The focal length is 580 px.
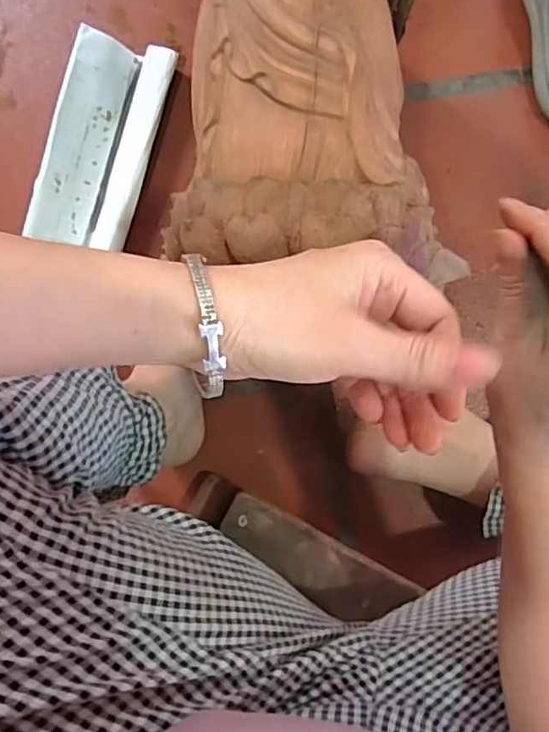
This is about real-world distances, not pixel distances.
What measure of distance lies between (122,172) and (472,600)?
0.506 meters

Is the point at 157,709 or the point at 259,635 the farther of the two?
the point at 259,635

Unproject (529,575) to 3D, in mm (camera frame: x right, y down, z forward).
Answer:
(139, 114, 306)

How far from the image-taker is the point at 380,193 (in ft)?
1.263

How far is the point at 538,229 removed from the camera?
25.5 centimetres

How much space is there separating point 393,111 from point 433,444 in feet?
0.898

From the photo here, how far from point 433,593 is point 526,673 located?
135 millimetres

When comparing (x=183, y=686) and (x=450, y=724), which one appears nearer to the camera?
(x=183, y=686)

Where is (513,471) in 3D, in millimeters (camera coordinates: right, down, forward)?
(125, 55, 295)

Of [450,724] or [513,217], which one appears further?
[450,724]

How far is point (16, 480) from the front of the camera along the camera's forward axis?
0.269 m

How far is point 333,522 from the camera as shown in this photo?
1.970 ft

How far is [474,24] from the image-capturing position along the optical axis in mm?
587

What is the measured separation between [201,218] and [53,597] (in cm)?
24.7

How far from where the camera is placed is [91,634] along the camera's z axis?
274 millimetres

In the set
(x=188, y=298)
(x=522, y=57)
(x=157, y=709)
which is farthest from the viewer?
(x=522, y=57)

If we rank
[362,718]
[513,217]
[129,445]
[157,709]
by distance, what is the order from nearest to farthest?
[513,217], [157,709], [362,718], [129,445]

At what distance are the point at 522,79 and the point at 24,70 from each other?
1.680 ft

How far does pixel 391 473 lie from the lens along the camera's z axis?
52.5 centimetres

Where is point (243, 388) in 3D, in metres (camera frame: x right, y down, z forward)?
(-0.029, 0.023, 0.589)

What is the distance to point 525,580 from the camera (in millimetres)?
309

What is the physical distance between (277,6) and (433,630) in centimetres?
44.2

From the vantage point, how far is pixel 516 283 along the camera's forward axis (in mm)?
264
